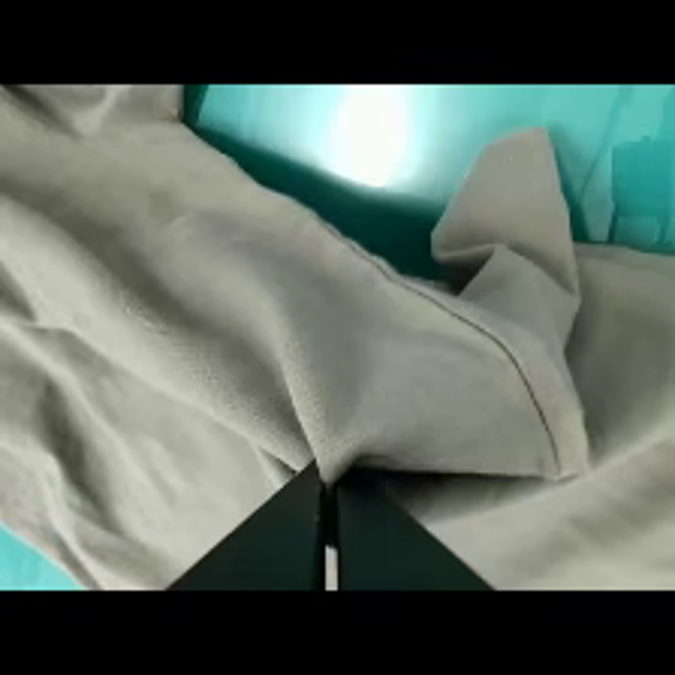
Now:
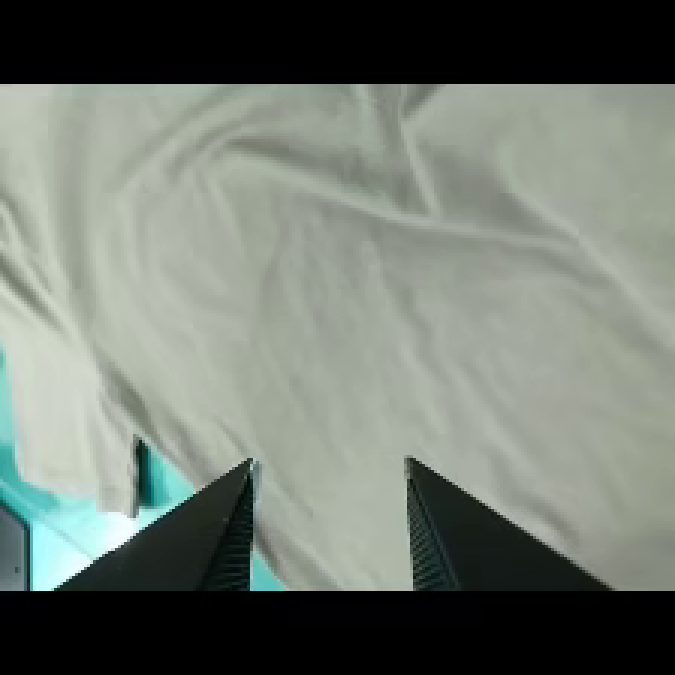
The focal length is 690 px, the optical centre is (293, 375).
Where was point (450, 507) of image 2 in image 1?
on the gripper
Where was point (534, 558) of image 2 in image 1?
on the gripper
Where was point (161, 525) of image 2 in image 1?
on the gripper
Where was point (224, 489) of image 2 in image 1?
on the gripper
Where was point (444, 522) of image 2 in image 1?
on the gripper
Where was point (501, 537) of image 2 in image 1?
on the gripper
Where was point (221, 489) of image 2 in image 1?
on the gripper
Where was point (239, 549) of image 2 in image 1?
on the gripper
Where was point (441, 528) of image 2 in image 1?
on the gripper
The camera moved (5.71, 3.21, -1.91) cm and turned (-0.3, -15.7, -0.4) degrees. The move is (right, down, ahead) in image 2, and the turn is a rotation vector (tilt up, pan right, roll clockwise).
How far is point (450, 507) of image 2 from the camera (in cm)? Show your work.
Same point in image 1: it moves with the camera, so can't triangulate
Estimated depth: about 13.9 cm
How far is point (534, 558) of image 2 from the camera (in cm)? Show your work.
Same point in image 1: it moves with the camera, so can't triangulate
Estimated depth: about 11.6 cm
